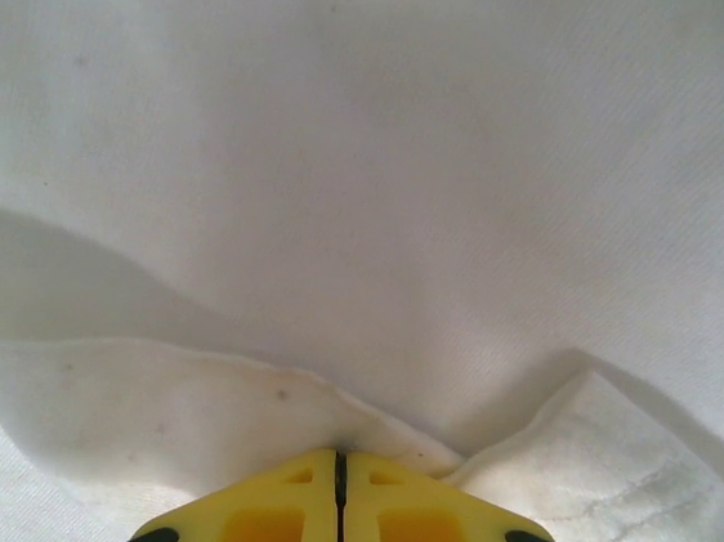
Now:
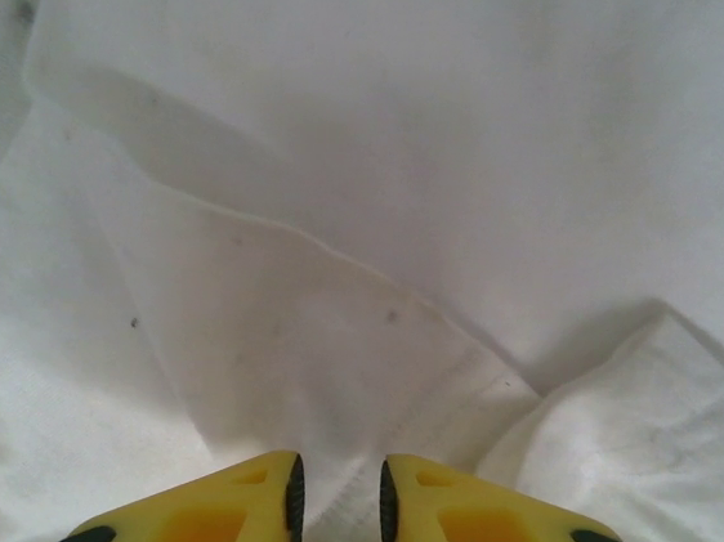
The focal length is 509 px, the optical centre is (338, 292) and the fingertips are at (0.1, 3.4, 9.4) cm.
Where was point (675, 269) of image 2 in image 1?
[596, 320]
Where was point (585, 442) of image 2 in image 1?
[519, 507]
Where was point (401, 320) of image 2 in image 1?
[292, 398]
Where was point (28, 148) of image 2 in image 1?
out of view
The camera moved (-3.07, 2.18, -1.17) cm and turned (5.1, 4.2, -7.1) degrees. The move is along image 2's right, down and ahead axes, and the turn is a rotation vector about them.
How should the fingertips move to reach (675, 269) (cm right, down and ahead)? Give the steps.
Same point in image 1: (596, 320)
Lens distortion: small
Without the rotation = (596, 320) rotated by (-5.1, -4.2, 7.1) degrees = (545, 393)
Parallax in x = 545 - 675 = -130 px
Pixels from centre = 545 - 338 = 207 px
Depth = (focal length * move right - pixels from centre * move ahead) / parallax = (509 * (-3.07) - 207 * (-1.17)) / (-130) = (-1562.63 - (-242.19)) / (-130) = -1320.44 / (-130) = 10.2 cm
Right of the camera ~ 6.9 cm
Down from the camera ~ -0.5 cm
Offset = (right, down, depth) - fingertips = (6.9, -0.5, 10.2) - (0.1, 3.4, 9.4) = (6.8, -3.9, 0.8) cm
Is that point where the fingertips would close? no
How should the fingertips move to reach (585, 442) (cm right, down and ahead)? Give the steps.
Same point in image 1: (519, 507)
Lens distortion: small
Without the rotation = (519, 507) rotated by (-5.1, -4.2, 7.1) degrees = (454, 576)
Parallax in y = 576 - 442 = 134 px
Pixels from centre = 576 - 292 = 284 px
Depth = (focal length * move down - pixels from centre * move ahead) / parallax = (509 * 2.18 - 284 * (-1.17)) / 134 = (1109.62 - (-332.28)) / 134 = 1441.9 / 134 = 10.8 cm
Right of the camera = (x - centre x) * depth / focal length = (585 - 338) * 10.8 / 509 = 5.2 cm
Down from the camera = (y - centre y) * depth / focal length = (442 - 292) * 10.8 / 509 = 3.2 cm
Offset = (right, down, depth) - fingertips = (5.2, 3.2, 10.8) - (0.1, 3.4, 9.4) = (5.1, -0.2, 1.4) cm
Is that point where the fingertips would close? no
